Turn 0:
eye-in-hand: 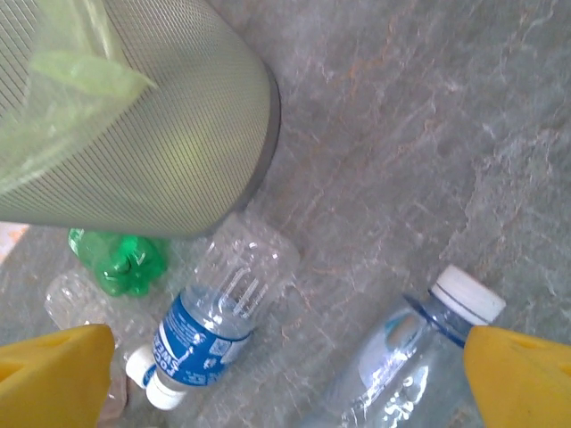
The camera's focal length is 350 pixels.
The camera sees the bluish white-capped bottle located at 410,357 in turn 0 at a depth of 214 mm.
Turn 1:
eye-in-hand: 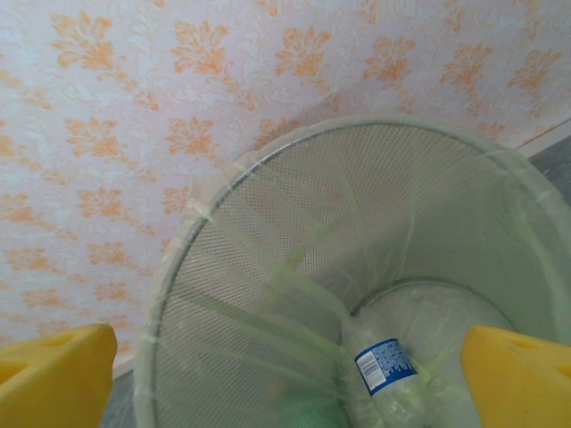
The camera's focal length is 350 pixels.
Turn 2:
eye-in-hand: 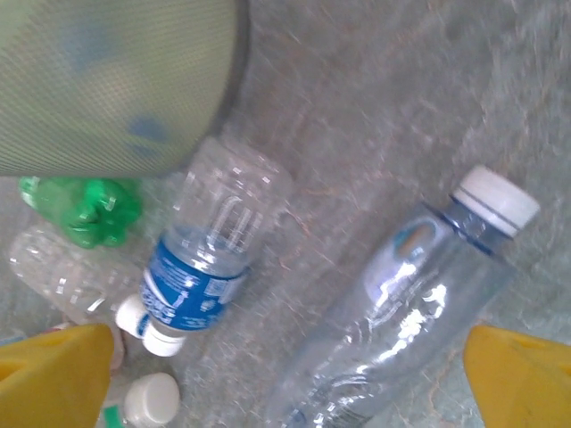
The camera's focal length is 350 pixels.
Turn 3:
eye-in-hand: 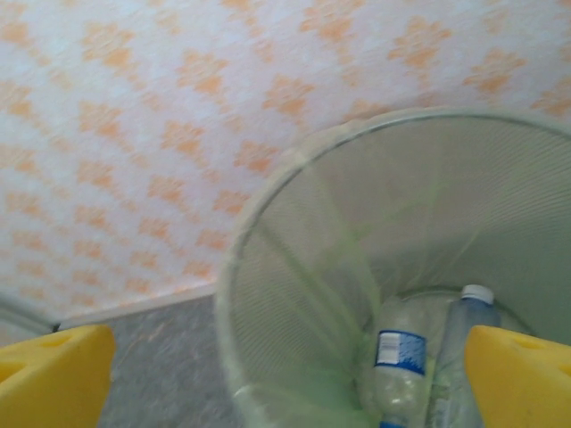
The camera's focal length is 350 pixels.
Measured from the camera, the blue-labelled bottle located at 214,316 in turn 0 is 236 mm away.
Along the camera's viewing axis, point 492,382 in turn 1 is 82 mm out.
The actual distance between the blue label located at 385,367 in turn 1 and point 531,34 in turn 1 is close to 388 mm.
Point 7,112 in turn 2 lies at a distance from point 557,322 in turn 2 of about 277 mm.
